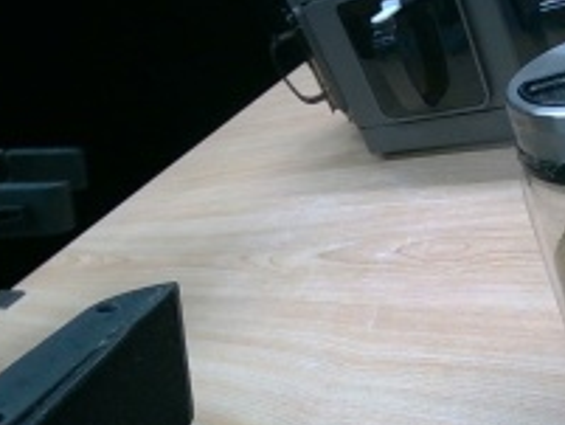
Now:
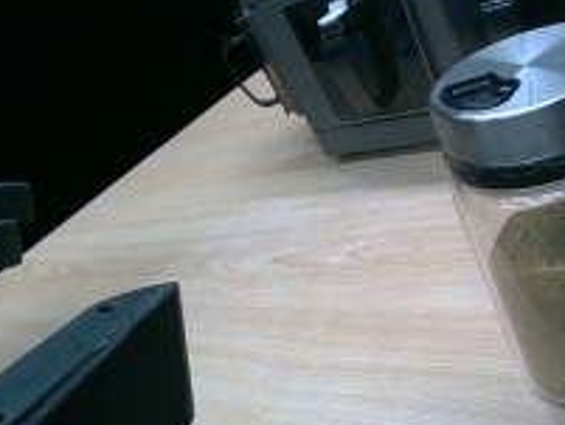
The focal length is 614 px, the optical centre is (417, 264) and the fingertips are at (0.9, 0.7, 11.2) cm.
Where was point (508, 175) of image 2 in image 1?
out of view
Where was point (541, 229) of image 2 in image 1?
out of view
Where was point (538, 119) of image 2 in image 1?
out of view
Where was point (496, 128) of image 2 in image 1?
out of view
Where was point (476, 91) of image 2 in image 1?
[553, 88]
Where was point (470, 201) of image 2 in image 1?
[542, 197]
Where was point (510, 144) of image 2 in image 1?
out of view
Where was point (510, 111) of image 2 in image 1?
out of view
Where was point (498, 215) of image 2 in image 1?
out of view
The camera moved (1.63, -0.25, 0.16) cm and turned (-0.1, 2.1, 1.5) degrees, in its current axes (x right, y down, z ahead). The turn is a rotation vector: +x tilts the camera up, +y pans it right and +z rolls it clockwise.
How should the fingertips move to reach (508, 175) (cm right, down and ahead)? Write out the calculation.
In image 1: out of view, so can't triangulate
Estimated depth ≈ 18.8 cm
Right of the camera = (x − centre x) × depth / focal length = (508 − 417) × 18.8 / 614 = 2.8 cm
Down from the camera = (y − centre y) × depth / focal length = (175 − 264) × 18.8 / 614 = -2.7 cm
From the fingertips = (right, down, depth) − fingertips = (2.8, -2.7, 18.8) − (0.9, 0.7, 11.2) = (1.9, -3.4, 7.6) cm
Is that point where the fingertips would close? no
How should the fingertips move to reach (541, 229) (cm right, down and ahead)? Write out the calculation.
In image 1: out of view, so can't triangulate
Estimated depth ≈ 19.6 cm
Right of the camera = (x − centre x) × depth / focal length = (541 − 417) × 19.6 / 614 = 4.0 cm
Down from the camera = (y − centre y) × depth / focal length = (229 − 264) × 19.6 / 614 = -1.1 cm
From the fingertips = (right, down, depth) − fingertips = (4.0, -1.1, 19.6) − (0.9, 0.7, 11.2) = (3.1, -1.8, 8.4) cm
Is that point where the fingertips would close? no
